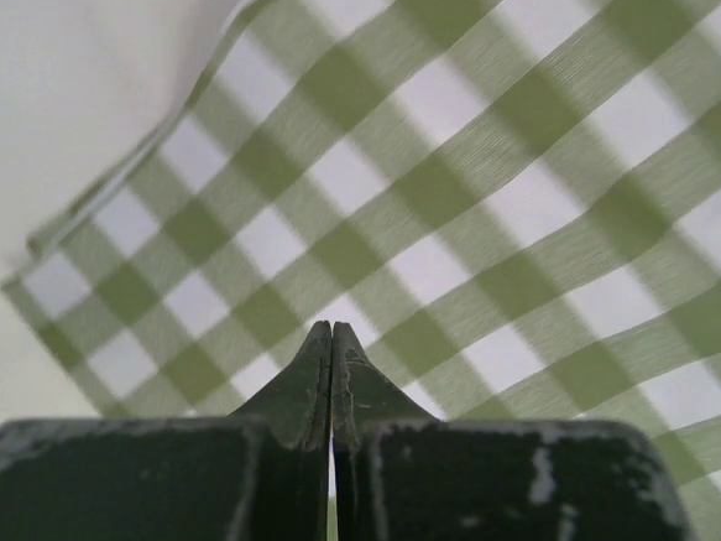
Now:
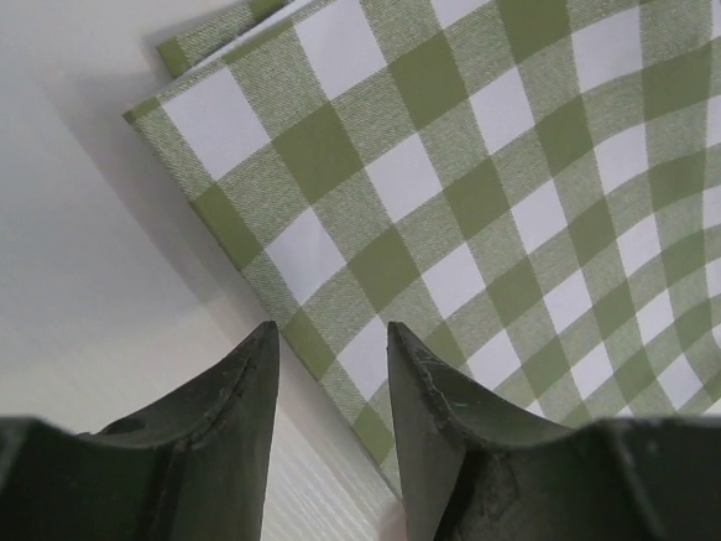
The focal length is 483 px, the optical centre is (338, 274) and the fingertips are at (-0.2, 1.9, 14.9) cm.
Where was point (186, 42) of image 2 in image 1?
[41, 237]
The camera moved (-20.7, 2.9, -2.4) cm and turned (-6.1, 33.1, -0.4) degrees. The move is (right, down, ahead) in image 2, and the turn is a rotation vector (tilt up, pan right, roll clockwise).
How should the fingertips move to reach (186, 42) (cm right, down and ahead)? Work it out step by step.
Same point in image 1: (41, 237)
Lens distortion: small
Corrected for the turn = (41, 237) rotated by (6.1, -33.1, 0.4) degrees = (-705, 112)
Parallax in x = -705 - 186 = -891 px
Pixels from centre = -705 - 338 = -1043 px
Depth = (focal length * move right - pixels from centre * move ahead) / parallax = (483 * (-20.7) - (-1043) * (-2.4)) / (-891) = (-9998.1 - 2503.2) / (-891) = -12501.3 / (-891) = 14.0 cm
Right of the camera = (x - centre x) * depth / focal length = (186 - 338) * 14.0 / 483 = -4.4 cm
Down from the camera = (y - centre y) * depth / focal length = (42 - 274) * 14.0 / 483 = -6.7 cm
From the fingertips = (right, down, depth) - fingertips = (-4.4, -6.7, 14.0) - (-0.2, 1.9, 14.9) = (-4.2, -8.6, -0.9) cm
Between the fingers? no
